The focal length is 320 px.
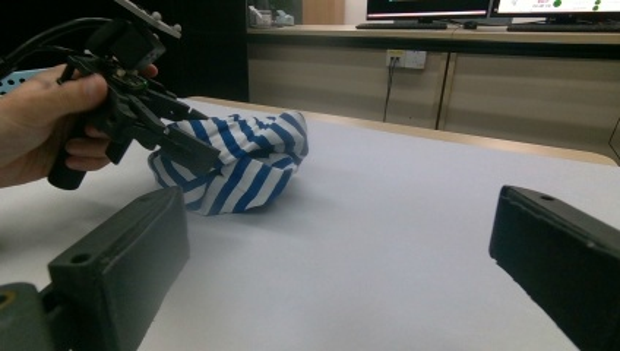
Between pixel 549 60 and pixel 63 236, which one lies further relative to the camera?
pixel 549 60

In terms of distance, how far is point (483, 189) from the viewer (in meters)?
0.312

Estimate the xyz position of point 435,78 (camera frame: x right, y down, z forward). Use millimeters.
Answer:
(550, -424, 1390)

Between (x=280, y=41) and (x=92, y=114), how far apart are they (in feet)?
4.852

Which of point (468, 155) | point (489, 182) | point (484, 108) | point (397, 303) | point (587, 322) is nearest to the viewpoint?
point (587, 322)

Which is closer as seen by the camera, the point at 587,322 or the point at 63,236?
the point at 587,322

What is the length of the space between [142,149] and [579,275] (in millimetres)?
455

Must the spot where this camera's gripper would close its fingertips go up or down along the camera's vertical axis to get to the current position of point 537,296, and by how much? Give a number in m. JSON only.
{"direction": "down", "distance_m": 0.023}

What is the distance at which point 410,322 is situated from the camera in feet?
0.597

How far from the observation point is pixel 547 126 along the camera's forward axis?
49.39 inches

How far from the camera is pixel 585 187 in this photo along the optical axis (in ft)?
1.030

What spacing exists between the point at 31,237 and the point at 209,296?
177mm

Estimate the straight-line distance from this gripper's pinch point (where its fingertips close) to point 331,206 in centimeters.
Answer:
17.9

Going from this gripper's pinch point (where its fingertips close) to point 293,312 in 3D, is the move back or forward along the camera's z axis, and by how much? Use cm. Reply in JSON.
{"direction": "forward", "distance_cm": 7.8}

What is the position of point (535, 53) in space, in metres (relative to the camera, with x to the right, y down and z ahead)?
(0.641, -0.344, 0.893)

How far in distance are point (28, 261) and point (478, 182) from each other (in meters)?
0.398

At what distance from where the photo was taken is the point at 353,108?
1.591 m

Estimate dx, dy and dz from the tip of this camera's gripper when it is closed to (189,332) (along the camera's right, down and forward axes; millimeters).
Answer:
(-77, 84, 68)

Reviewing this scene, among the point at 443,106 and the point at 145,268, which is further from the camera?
the point at 443,106

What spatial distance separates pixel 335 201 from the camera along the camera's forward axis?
298mm

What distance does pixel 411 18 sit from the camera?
5.412 ft

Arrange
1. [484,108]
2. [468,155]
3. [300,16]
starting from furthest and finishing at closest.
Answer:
1. [300,16]
2. [484,108]
3. [468,155]

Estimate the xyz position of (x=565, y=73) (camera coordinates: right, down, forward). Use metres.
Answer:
(0.946, -0.374, 1.167)

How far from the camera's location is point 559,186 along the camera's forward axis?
317 mm

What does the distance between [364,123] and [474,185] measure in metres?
0.275

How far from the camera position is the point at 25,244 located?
0.828 ft

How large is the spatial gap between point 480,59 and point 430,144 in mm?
1113
